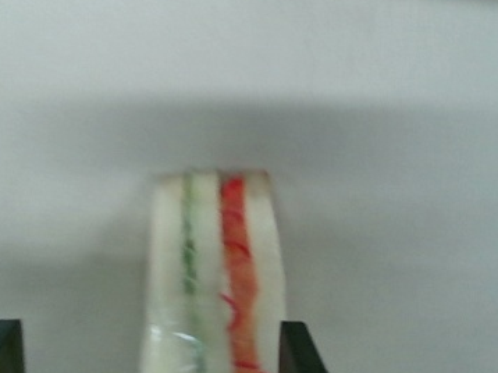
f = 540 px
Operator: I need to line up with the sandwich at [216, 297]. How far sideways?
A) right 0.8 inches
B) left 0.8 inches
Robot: A
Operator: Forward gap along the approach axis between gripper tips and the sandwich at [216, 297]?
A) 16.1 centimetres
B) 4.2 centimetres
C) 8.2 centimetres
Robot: B
